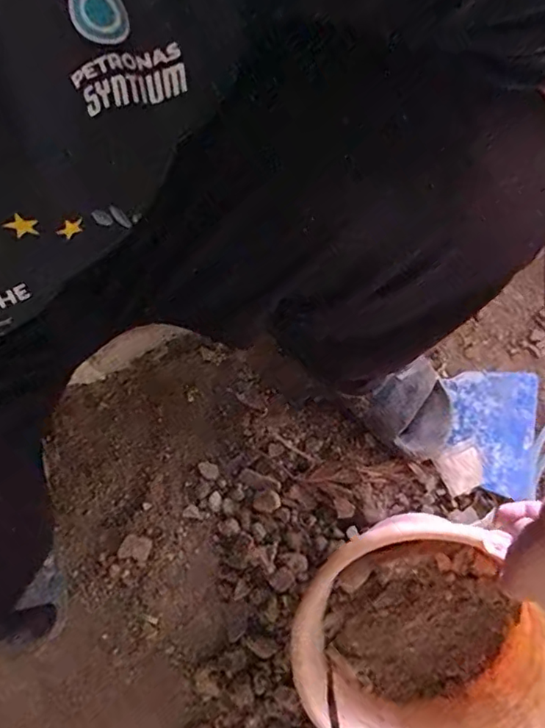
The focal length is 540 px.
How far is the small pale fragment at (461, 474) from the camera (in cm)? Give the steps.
Edges: (445, 449), (470, 493)
Real size ≈ 6.5 cm
Size in the image = √((470 − 445)² + (493 − 449)²) = 51 px
Distance from the camera = focal length × real size / size in the image = 540 × 6.5 / 51 = 68.8 cm
